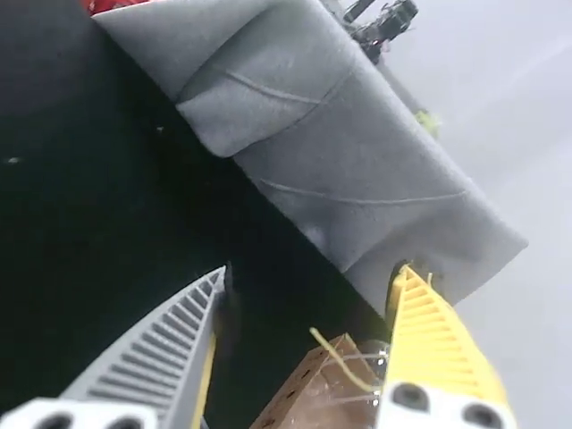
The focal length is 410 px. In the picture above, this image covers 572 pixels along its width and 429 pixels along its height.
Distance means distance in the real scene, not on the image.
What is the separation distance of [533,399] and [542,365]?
0.220 ft

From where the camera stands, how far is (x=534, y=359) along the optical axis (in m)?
0.80

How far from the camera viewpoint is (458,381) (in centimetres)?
8.4

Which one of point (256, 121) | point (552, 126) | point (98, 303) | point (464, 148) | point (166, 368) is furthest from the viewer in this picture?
point (464, 148)

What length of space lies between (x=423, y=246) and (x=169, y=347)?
1.480 ft

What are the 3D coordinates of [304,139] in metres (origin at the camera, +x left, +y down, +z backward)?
(-0.028, -0.073, -0.426)

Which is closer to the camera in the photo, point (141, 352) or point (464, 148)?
point (141, 352)

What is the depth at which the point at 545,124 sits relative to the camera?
107.2 cm

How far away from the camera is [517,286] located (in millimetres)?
906

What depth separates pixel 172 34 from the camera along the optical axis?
1.378 ft

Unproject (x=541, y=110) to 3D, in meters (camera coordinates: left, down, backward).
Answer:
(-0.705, -0.265, -1.092)

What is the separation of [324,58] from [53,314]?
280 millimetres

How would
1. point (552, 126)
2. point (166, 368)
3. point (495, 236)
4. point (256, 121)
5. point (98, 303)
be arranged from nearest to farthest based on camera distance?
point (166, 368), point (98, 303), point (256, 121), point (495, 236), point (552, 126)

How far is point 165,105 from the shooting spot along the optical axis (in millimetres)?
475

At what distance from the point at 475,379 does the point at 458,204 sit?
0.39 metres

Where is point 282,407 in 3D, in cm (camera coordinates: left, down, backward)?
(-0.4, 15.3, -31.4)

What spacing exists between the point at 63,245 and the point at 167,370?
0.25 meters

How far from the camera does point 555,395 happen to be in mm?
743

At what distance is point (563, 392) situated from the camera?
0.74 metres

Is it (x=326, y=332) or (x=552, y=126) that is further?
(x=552, y=126)

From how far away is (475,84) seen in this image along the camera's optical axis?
4.056ft

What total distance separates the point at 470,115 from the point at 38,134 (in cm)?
121.1

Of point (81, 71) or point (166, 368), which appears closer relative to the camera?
point (166, 368)
